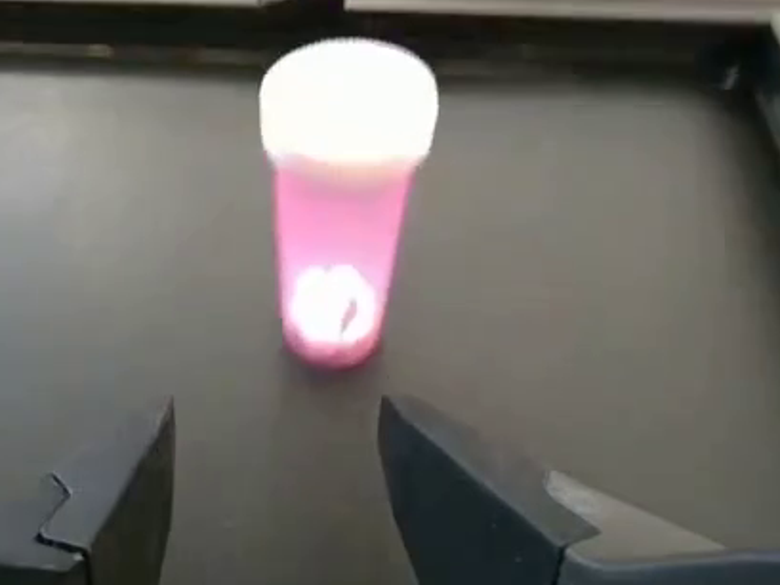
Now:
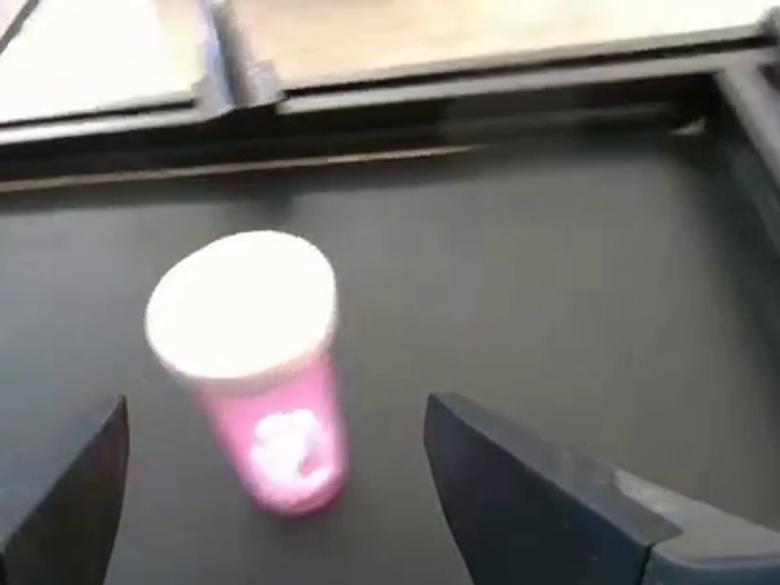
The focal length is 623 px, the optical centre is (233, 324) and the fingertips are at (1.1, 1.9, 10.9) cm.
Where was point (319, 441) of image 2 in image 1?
[359, 302]
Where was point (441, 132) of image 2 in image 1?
[495, 52]
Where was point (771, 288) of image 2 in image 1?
out of view
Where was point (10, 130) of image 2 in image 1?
out of view
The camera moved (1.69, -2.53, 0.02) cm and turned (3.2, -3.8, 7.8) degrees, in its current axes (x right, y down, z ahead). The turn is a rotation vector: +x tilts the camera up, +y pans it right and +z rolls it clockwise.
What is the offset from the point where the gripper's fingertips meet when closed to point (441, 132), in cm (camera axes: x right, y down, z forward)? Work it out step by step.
In image 1: (495, 52)
Lens distortion: small
Without the rotation = (495, 52) rotated by (-3.2, 3.8, -7.8) degrees = (500, 50)
Parallax in y = 50 - 132 = -82 px
Pixels from centre = 50 - 324 = -274 px
Depth = (focal length * move down - pixels from centre * move ahead) / parallax = (623 * (-2.53) - (-274) * 0.02) / (-82) = (-1576.19 - (-5.48)) / (-82) = -1570.71 / (-82) = 19.2 cm
Right of the camera = (x - centre x) * depth / focal length = (441 - 233) * 19.2 / 623 = 6.4 cm
Down from the camera = (y - centre y) * depth / focal length = (132 - 324) * 19.2 / 623 = -5.9 cm
From the fingertips = (right, down, depth) - fingertips = (6.4, -5.9, 19.2) - (1.1, 1.9, 10.9) = (5.3, -7.8, 8.3) cm
Between the fingers? no
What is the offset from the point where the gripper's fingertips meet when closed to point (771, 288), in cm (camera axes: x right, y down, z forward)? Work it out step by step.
In image 1: out of view, so can't triangulate
Depth ~ 13.7 cm
Right of the camera ~ 12.0 cm
Down from the camera ~ -0.8 cm
From the fingertips = (right, down, depth) - fingertips = (12.0, -0.8, 13.7) - (1.1, 1.9, 10.9) = (10.9, -2.7, 2.8) cm
Between the fingers? no
